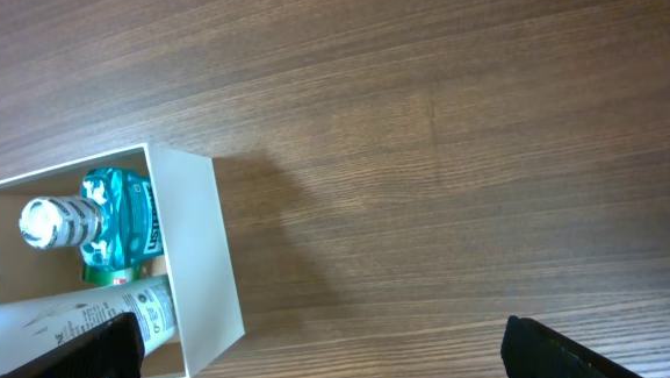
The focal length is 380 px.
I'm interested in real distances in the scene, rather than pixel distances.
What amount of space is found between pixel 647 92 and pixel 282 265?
363 millimetres

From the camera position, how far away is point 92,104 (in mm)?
424

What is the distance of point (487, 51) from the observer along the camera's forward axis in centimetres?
35.0

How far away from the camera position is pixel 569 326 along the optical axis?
32.7cm

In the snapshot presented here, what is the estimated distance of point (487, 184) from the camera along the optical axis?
345mm

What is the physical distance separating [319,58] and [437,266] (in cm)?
23.2

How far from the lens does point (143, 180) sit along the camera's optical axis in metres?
0.292

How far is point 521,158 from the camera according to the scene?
341 mm

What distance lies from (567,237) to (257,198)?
0.954 feet

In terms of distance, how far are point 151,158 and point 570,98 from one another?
14.19 inches

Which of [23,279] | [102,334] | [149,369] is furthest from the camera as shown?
[23,279]

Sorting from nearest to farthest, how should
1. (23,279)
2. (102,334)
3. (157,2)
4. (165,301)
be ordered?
(102,334) → (165,301) → (23,279) → (157,2)

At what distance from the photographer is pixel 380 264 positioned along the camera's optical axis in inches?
14.12

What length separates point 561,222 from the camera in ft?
1.090

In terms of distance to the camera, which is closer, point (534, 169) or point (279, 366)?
point (534, 169)

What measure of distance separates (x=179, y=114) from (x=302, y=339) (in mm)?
267

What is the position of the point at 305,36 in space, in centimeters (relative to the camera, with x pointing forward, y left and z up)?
(38.2, 2.9, 15.4)

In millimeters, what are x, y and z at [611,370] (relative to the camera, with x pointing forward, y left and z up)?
(65, -48, -31)

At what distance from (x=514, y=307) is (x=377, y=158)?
183mm

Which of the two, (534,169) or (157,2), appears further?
(157,2)

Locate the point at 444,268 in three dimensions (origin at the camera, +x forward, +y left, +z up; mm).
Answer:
(348, -101, -73)

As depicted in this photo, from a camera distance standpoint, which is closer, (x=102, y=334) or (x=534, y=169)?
(x=102, y=334)

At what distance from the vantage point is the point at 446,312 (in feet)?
1.136
